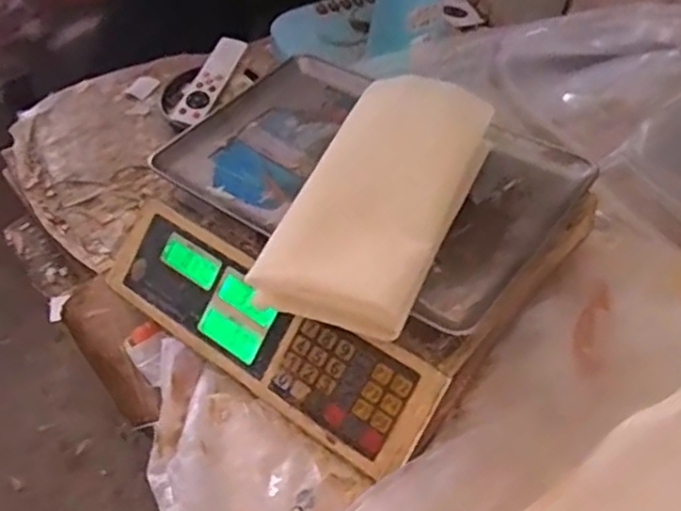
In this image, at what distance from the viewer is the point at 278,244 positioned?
1.638 feet

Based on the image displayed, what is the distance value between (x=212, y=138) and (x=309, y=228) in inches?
7.79

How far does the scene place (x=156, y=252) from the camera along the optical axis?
0.627 m

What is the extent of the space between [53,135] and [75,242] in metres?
0.174

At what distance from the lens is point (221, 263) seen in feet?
1.949

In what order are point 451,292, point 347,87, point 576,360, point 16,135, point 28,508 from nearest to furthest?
point 451,292, point 576,360, point 347,87, point 16,135, point 28,508

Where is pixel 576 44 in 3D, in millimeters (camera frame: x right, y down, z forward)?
(272, -243, 833)

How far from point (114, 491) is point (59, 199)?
0.487m

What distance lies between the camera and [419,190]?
50.0 centimetres

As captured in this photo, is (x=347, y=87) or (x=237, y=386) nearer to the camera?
(x=237, y=386)

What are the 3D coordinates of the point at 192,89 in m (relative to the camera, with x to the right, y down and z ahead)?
(-0.188, -0.208, 0.861)

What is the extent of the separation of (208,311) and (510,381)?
26.4 cm

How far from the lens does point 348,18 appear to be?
3.037 feet

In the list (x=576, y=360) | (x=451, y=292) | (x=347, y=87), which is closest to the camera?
(x=451, y=292)

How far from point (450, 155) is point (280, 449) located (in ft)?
0.863

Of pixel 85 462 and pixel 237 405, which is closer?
pixel 237 405

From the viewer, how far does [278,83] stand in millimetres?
700

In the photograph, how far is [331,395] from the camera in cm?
53.3

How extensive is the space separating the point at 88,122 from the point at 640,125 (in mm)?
651

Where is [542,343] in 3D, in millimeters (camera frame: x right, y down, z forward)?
(171, 76, 593)

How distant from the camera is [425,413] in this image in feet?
1.638

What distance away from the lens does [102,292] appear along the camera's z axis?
66.4 centimetres

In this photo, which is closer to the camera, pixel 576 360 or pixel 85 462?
pixel 576 360
